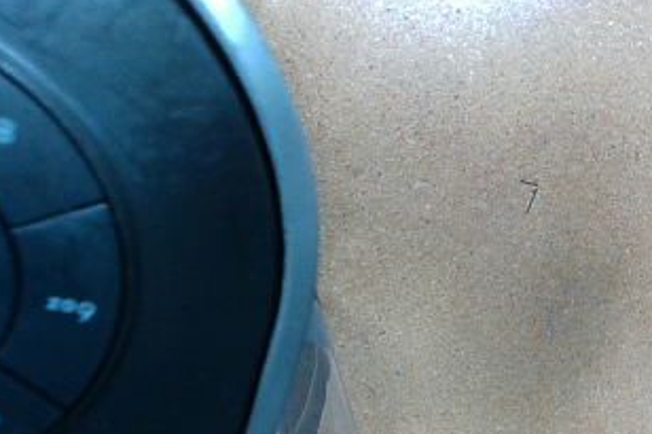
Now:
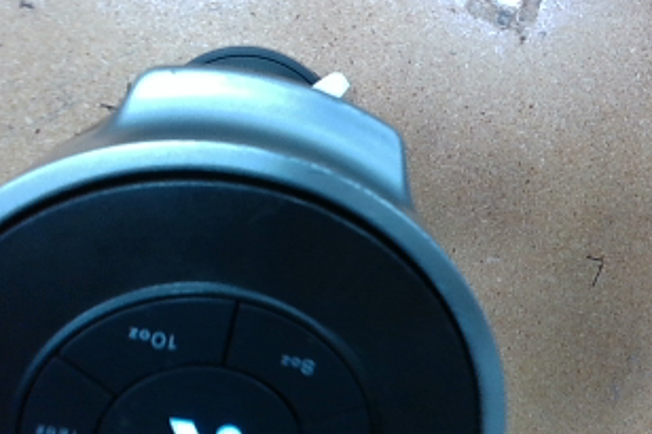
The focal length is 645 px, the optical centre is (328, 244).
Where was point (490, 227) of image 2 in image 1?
[417, 148]
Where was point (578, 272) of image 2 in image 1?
[512, 197]
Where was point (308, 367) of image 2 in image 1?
[3, 131]
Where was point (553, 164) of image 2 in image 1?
[483, 76]
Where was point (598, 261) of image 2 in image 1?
[531, 185]
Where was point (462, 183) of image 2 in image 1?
[386, 98]
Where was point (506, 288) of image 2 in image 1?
[436, 216]
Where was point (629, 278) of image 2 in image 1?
[565, 204]
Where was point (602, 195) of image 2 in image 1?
[536, 113]
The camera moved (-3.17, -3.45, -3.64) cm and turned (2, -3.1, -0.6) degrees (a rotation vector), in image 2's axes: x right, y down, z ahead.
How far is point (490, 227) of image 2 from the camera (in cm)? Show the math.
Match in image 1: (417, 148)
Lens distortion: small
Without the rotation = (417, 148) rotated by (-2, 3.1, 0.6) degrees = (453, 171)
Parallax in y = 171 − 227 = -56 px
Pixels from centre = 171 − 244 = -73 px
Depth = (focal length × move down − pixels from centre × move ahead) / parallax = (645 × (-3.45) − (-73) × (-3.64)) / (-56) = (-2225.25 − 265.72) / (-56) = -2490.97 / (-56) = 44.5 cm
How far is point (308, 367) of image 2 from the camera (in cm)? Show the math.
Match in image 1: (3, 131)
Lens distortion: small
Without the rotation = (3, 131) rotated by (-2, 3.1, 0.6) degrees = (48, 153)
Parallax in x = 48 − 308 = -260 px
Pixels from centre = 48 − 328 = -280 px
Depth = (focal length × move right − pixels from centre × move ahead) / parallax = (645 × (-3.17) − (-280) × (-3.64)) / (-260) = (-2044.65 − 1019.2) / (-260) = -3063.85 / (-260) = 11.8 cm
